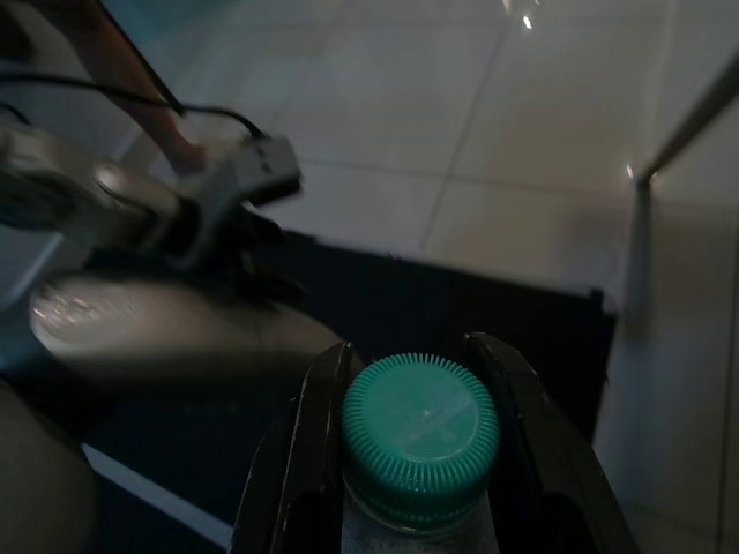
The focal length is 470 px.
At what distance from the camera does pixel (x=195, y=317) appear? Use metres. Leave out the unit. 0.322
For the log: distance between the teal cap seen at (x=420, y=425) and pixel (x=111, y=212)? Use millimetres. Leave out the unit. 307
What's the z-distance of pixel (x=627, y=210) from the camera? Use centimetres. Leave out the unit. 93.6
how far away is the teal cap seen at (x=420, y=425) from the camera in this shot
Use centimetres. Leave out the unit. 7.8
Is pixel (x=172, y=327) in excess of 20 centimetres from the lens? yes
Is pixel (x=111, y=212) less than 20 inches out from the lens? yes
